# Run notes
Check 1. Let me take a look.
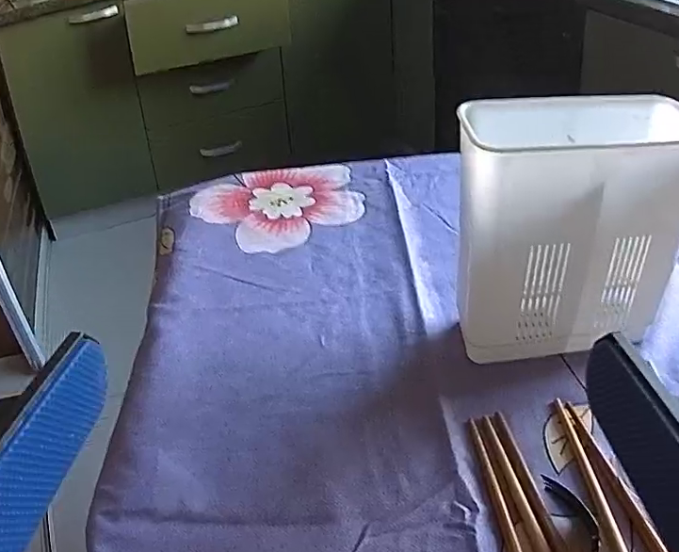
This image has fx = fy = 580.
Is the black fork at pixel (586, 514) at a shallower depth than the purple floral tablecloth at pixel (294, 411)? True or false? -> True.
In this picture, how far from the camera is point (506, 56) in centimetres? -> 132.7 cm.
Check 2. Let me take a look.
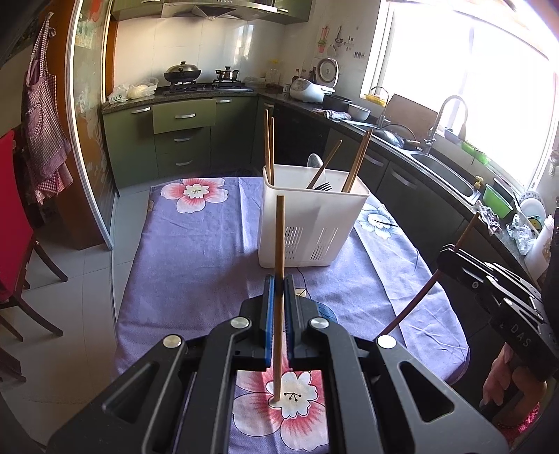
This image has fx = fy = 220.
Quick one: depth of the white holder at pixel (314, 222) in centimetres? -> 29.3 cm.
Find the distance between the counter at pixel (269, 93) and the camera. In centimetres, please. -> 158.3 cm.
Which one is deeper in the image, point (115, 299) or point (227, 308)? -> Point (115, 299).
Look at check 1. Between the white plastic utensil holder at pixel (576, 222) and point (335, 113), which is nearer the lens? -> The white plastic utensil holder at pixel (576, 222).
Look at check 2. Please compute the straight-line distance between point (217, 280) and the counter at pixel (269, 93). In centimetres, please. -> 176.9 cm.
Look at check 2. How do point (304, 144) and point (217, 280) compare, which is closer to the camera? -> Point (217, 280).
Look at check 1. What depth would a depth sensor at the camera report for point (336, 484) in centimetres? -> 30.8 cm.
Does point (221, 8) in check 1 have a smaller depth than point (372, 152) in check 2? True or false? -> False.
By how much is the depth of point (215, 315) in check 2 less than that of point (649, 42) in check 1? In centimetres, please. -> 62.5 cm.
